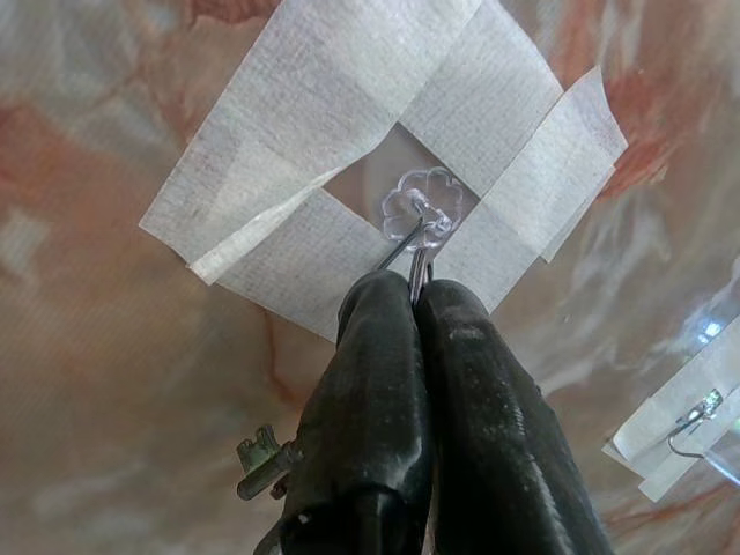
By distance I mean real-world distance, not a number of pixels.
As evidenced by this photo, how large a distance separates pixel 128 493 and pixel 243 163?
0.309ft

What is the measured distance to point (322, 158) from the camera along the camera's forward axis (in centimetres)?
10.6

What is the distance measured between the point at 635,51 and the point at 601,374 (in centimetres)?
12.4

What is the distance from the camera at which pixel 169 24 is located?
0.09m

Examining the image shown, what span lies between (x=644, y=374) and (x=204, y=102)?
0.683 feet

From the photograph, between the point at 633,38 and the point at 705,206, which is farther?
the point at 705,206

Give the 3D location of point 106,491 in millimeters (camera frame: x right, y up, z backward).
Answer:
(-69, -58, -122)

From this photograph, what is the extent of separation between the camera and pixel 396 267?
0.13m

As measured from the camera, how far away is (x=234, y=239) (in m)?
0.11

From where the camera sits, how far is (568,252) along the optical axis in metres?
0.15

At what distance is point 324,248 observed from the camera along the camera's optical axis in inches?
4.44

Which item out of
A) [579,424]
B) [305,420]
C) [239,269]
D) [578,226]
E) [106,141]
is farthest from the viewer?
[579,424]

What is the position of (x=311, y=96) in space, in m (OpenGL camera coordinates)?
(-0.012, 0.038, -0.099)

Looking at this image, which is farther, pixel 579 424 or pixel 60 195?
pixel 579 424

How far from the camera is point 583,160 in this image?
0.13m

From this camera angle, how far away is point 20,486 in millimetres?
112

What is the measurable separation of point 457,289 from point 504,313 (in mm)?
56

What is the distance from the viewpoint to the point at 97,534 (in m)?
0.13

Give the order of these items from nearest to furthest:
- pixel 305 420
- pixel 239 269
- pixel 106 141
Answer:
pixel 305 420
pixel 106 141
pixel 239 269

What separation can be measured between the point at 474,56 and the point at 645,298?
0.12 metres

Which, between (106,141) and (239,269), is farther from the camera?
(239,269)

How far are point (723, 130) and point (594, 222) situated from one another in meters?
0.05

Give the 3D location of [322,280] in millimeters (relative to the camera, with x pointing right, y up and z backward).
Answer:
(-12, -2, -117)
